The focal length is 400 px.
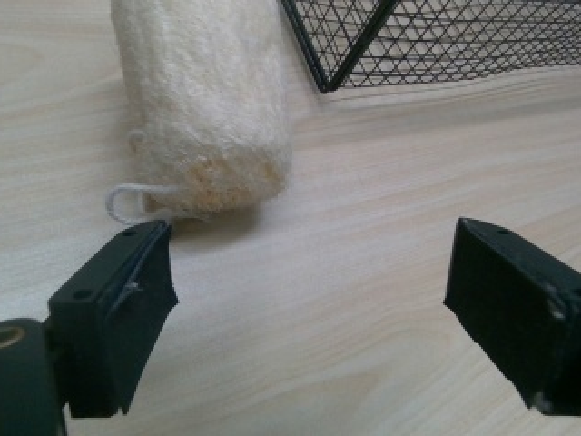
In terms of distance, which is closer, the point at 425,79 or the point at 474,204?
the point at 474,204

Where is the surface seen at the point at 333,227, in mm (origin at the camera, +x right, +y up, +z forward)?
(20, -5, 191)

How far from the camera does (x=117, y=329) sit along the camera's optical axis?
0.068 metres

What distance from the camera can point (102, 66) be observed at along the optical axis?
0.180 metres

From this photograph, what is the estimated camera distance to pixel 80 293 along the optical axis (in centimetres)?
6.6

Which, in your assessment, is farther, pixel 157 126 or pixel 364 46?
pixel 364 46

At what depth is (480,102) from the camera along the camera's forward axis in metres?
0.267

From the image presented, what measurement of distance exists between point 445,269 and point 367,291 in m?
0.049

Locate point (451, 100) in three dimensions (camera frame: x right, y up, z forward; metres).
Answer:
(0.103, 0.075, 0.257)

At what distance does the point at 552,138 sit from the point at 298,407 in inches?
9.96

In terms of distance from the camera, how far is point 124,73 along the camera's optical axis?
0.135 meters

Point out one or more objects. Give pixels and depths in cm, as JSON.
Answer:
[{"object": "roll", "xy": [200, 100], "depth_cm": 12.1}]

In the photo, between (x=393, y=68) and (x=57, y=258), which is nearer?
(x=57, y=258)

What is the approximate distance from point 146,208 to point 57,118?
59 mm

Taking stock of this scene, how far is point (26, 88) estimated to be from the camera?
6.44 inches

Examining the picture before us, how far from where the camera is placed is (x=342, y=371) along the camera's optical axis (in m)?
0.165

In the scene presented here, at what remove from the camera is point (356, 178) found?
207mm

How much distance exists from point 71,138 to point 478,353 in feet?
0.686
